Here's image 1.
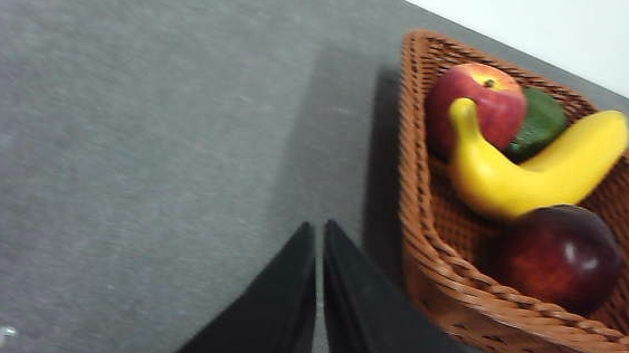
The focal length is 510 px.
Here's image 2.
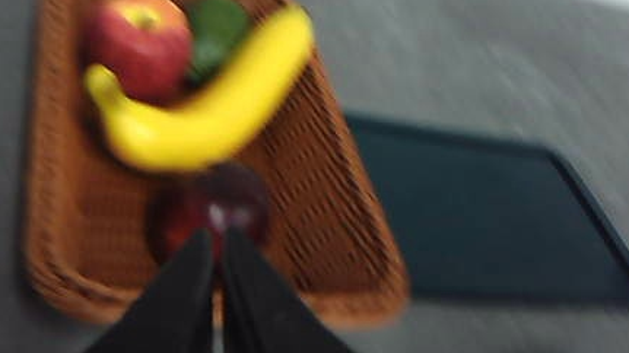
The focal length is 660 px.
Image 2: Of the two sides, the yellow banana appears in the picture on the left.
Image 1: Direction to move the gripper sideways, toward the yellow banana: right.
